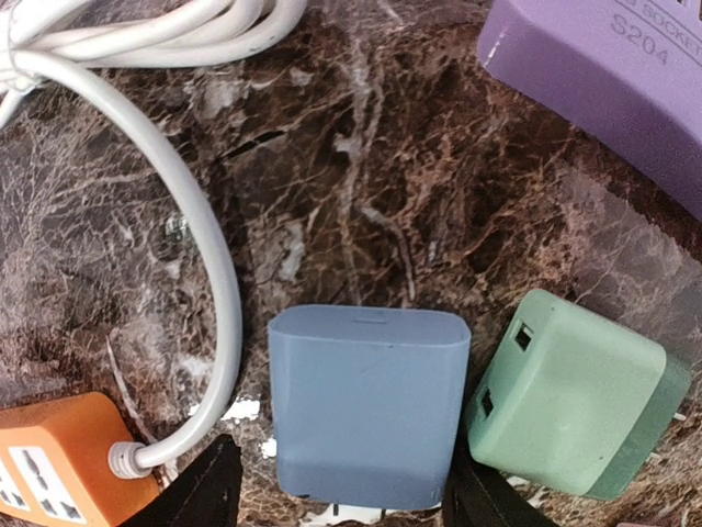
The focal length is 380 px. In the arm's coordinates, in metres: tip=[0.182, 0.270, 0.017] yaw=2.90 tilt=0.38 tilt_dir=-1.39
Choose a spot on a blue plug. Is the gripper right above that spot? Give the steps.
Blue plug: pixel (368, 407)
Going straight down, the gripper lands at: (341, 456)
Offset right in the picture: about 0.008 m
Offset up in the picture: about 0.026 m
Picture right, in the arm's axes = (cos(yaw), sin(yaw)) = (cos(2.90), sin(2.90)) = (-0.971, 0.239)
Picture up, in the arm's axes = (-sin(yaw), cos(yaw)) = (-0.239, -0.971)
Move = offset right * picture right + offset up * picture up = 0.008 * (-0.971, 0.239) + 0.026 * (-0.239, -0.971) = (-0.014, -0.023) m
Goal = tip + move = (0.182, 0.270) + (-0.014, -0.023) = (0.168, 0.247) m
Length of the move = sqrt((-0.014)^2 + (-0.023)^2) = 0.027 m
Lined up (within 0.02 m)? 0.027 >= 0.02, so no
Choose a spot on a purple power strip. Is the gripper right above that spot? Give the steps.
Purple power strip: pixel (614, 77)
Going straight down, the gripper lands at: (341, 456)
Offset right in the picture: about 0.057 m
Offset up in the picture: about 0.090 m
Picture right, in the arm's axes = (cos(yaw), sin(yaw)) = (cos(2.90), sin(2.90)) = (-0.971, 0.239)
Picture up, in the arm's axes = (-sin(yaw), cos(yaw)) = (-0.239, -0.971)
Move = offset right * picture right + offset up * picture up = 0.057 * (-0.971, 0.239) + 0.090 * (-0.239, -0.971) = (-0.077, -0.074) m
Goal = tip + move = (0.182, 0.270) + (-0.077, -0.074) = (0.105, 0.196) m
Length of the move = sqrt((-0.077)^2 + (-0.074)^2) = 0.107 m
Lined up (within 0.02 m)? 0.107 >= 0.02, so no
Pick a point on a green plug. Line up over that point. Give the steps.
Green plug: pixel (570, 396)
Going straight down, the gripper lands at: (341, 456)
Offset right in the picture: about 0.051 m
Offset up in the picture: about 0.027 m
Picture right, in the arm's axes = (cos(yaw), sin(yaw)) = (cos(2.90), sin(2.90)) = (-0.971, 0.239)
Picture up, in the arm's axes = (-sin(yaw), cos(yaw)) = (-0.239, -0.971)
Move = offset right * picture right + offset up * picture up = 0.051 * (-0.971, 0.239) + 0.027 * (-0.239, -0.971) = (-0.056, -0.014) m
Goal = tip + move = (0.182, 0.270) + (-0.056, -0.014) = (0.126, 0.256) m
Length of the move = sqrt((-0.056)^2 + (-0.014)^2) = 0.058 m
Lined up to begin with (within 0.02 m)? 0.058 >= 0.02, so no
